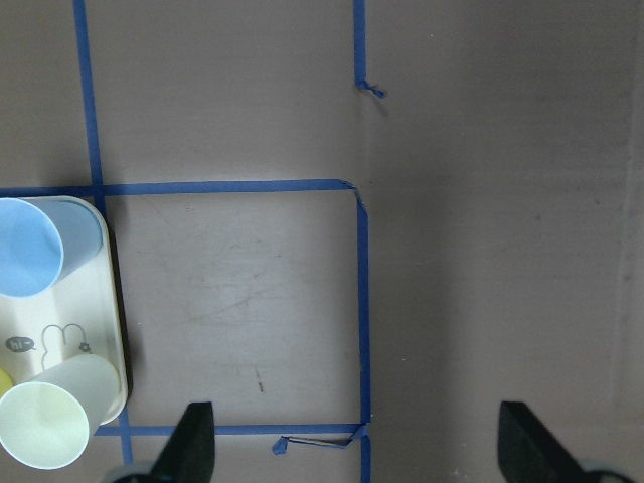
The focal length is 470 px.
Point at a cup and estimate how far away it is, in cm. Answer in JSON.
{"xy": [52, 413], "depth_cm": 43.3}
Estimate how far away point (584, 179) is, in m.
0.42
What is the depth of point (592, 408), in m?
0.45
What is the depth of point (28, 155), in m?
0.42
